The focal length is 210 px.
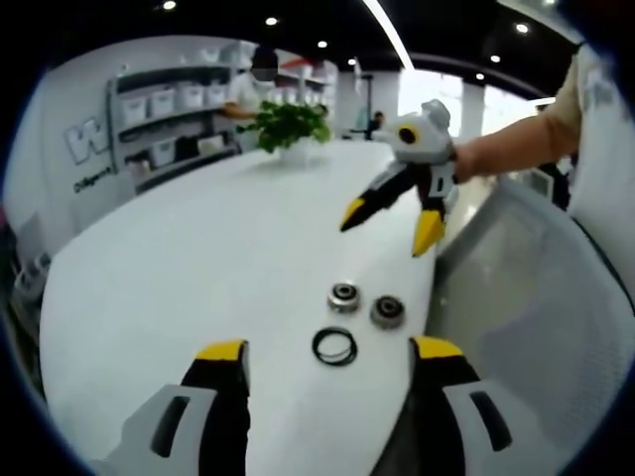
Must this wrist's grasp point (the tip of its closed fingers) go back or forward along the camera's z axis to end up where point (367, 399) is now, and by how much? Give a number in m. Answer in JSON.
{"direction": "forward", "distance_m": 0.045}

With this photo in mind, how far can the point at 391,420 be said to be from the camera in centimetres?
13.9

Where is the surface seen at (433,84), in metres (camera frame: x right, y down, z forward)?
(2.169, -3.182, 2.881)

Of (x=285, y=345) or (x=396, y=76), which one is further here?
(x=396, y=76)

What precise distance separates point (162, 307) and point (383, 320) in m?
0.309

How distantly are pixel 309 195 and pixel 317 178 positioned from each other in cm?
17.1

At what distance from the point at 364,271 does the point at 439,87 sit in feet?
15.123

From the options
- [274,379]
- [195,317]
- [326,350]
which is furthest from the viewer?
[195,317]

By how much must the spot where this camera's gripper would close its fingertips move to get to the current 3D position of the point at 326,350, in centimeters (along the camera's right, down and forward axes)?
(0.0, 5.6, 9.3)

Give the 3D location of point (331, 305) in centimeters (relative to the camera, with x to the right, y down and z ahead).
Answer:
(1.0, 7.5, 25.0)

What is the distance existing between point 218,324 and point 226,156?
99.31 inches

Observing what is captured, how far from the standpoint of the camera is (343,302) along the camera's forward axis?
0.242 metres

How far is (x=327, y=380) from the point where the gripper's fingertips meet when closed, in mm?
99

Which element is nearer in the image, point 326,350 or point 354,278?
point 326,350

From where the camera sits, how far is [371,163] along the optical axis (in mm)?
931

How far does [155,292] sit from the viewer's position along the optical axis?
26.1cm

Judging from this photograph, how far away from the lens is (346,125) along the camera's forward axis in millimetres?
3899

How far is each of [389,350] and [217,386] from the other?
0.194 meters

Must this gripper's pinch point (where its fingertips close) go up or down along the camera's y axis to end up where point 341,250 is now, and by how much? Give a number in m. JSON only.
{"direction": "up", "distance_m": 0.049}

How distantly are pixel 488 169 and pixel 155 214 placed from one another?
2.806ft

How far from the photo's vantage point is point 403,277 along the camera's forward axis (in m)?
0.302

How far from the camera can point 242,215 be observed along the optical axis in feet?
1.559

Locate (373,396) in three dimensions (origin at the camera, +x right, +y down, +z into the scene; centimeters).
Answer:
(4.8, 14.7, 16.3)

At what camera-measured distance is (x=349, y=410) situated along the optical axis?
152mm

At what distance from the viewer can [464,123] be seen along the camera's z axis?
296.7cm

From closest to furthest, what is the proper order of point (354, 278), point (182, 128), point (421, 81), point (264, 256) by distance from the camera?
point (354, 278) < point (264, 256) < point (182, 128) < point (421, 81)

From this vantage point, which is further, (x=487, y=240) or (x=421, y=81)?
(x=421, y=81)
